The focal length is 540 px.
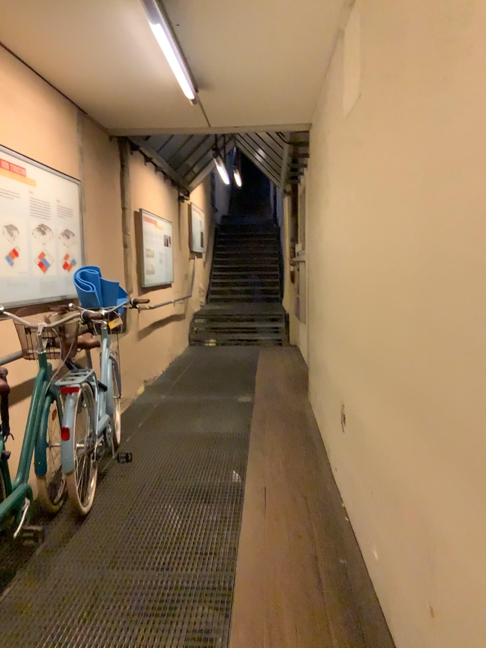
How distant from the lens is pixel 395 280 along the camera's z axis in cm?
185

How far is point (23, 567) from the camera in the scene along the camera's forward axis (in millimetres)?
2328

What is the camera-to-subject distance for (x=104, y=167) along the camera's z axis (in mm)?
4805

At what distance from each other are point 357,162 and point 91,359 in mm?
1816

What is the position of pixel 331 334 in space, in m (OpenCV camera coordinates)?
(0.57, 0.11, 3.44)

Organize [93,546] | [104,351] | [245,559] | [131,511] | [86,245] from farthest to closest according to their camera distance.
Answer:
[86,245], [104,351], [131,511], [93,546], [245,559]

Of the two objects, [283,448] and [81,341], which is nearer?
[81,341]

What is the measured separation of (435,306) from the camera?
142 cm

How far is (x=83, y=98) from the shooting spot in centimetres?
394

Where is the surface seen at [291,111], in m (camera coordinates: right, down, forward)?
(0.40, -1.66, 4.35)

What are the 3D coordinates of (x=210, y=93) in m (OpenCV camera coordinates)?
(-0.23, -1.59, 3.83)

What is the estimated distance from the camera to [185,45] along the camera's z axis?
308 cm

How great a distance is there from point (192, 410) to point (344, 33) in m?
3.15

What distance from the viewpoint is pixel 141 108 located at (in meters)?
4.17

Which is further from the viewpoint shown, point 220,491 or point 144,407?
point 144,407

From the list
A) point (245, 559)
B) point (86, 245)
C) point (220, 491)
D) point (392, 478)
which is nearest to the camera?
point (392, 478)

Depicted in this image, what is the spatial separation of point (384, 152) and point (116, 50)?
190 centimetres

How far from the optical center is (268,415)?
456 cm

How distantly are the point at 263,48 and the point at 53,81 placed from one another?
1.46m

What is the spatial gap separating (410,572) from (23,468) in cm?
207

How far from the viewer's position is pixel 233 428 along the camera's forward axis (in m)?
4.28

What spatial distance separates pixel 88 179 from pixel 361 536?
342 cm

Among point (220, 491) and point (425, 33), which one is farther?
point (220, 491)
